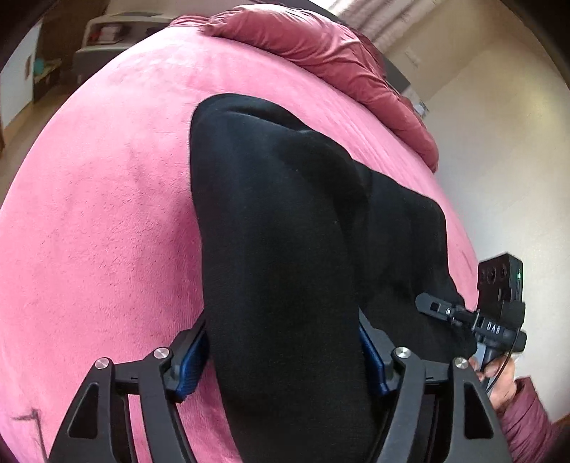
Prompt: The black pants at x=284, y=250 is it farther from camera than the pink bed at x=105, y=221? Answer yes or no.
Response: No.

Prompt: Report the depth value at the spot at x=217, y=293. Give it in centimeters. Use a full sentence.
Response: The estimated depth of the spot at x=217, y=293 from the camera is 7.9 cm.

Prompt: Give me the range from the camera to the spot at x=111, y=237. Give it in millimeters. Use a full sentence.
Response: The estimated depth of the spot at x=111, y=237 from the camera is 108 mm.

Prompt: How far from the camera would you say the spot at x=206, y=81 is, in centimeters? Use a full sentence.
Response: The range from the camera to the spot at x=206, y=81 is 26.1 cm.

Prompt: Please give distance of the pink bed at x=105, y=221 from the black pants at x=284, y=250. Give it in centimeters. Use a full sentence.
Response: The 3D distance between the pink bed at x=105, y=221 and the black pants at x=284, y=250 comes to 12.3 cm.

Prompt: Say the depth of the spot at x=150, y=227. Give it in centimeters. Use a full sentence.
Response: Measured from the camera, the spot at x=150, y=227 is 12.6 cm away.

